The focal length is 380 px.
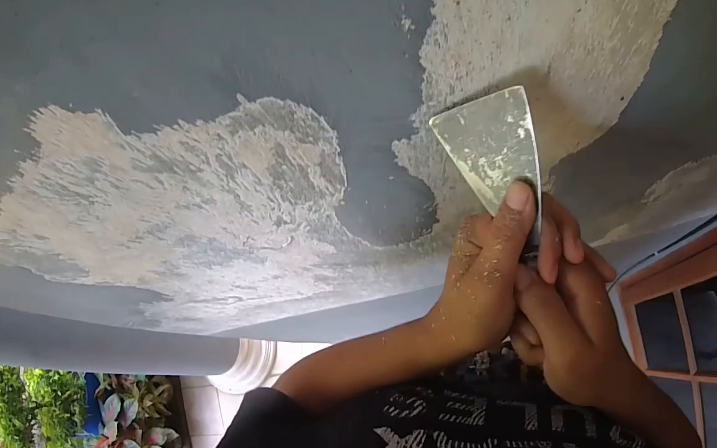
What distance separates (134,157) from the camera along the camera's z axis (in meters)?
0.191

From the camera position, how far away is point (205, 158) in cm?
21.2

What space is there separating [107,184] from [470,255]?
22.9 centimetres

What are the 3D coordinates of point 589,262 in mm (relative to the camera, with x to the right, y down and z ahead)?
(137, 20, 198)

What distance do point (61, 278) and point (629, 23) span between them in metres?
0.512

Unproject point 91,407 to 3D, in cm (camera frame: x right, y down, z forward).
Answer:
(-137.9, 88.0, 142.6)

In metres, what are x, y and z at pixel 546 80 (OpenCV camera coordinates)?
(0.106, -0.086, 0.191)

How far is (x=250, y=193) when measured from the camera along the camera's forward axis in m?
0.264

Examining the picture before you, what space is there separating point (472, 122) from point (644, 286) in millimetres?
1275

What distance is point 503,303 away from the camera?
0.663 ft

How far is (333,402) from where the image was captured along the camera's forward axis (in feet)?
0.981

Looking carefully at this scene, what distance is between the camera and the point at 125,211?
241 mm

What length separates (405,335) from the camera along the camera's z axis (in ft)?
0.855

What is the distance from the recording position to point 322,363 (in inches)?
12.88

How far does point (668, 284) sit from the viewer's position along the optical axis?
88.1cm
